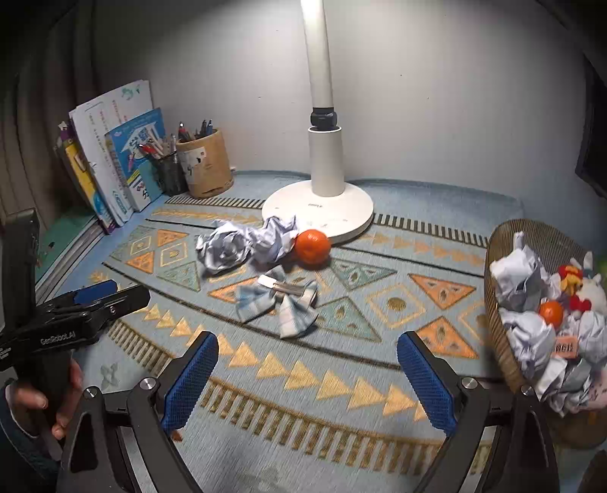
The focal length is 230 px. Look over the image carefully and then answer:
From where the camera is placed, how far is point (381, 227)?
30.2 cm

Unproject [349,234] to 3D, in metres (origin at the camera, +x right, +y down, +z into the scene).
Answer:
(0.052, -0.041, 0.277)

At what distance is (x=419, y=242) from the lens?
27.6 cm

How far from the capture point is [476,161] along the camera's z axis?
0.27m

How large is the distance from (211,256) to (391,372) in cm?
21.8

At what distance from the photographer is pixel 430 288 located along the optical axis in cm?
22.5

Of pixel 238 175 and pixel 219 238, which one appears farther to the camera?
pixel 238 175

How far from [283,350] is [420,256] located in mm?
192

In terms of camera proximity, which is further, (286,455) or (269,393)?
(269,393)

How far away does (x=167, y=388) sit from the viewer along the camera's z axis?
0.06 meters

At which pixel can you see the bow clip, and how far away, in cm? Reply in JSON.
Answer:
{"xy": [283, 305], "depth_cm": 21.7}

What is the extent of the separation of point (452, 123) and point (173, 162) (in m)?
0.53

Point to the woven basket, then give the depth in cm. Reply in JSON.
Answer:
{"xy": [497, 341], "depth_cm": 12.0}

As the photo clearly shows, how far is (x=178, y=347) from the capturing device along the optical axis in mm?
201

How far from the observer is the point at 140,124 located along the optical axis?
338 millimetres

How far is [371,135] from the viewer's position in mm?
316

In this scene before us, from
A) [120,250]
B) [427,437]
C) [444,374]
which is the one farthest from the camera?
[120,250]

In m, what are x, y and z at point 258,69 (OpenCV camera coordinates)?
(-0.081, -0.337, 0.283)

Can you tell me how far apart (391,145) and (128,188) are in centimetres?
52.8

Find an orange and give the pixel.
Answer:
(551, 313)

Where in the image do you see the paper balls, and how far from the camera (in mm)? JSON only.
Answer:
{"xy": [228, 247], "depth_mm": 246}
